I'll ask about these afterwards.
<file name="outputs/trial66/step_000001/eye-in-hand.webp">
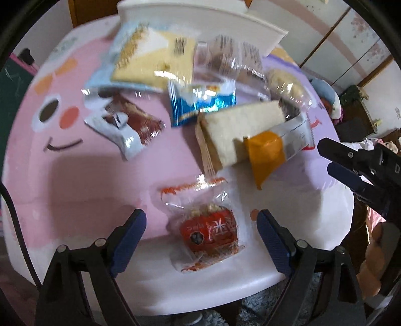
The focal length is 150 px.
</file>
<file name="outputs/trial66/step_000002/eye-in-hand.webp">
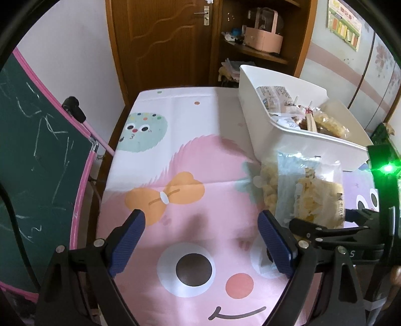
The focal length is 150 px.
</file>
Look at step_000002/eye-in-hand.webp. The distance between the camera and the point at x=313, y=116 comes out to 27.1 cm.
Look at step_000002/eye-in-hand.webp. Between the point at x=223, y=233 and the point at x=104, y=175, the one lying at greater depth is the point at x=104, y=175.
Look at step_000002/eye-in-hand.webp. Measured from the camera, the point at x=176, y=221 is 18.4 cm away.
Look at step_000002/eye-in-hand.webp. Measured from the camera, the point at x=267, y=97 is 27.4 cm away.
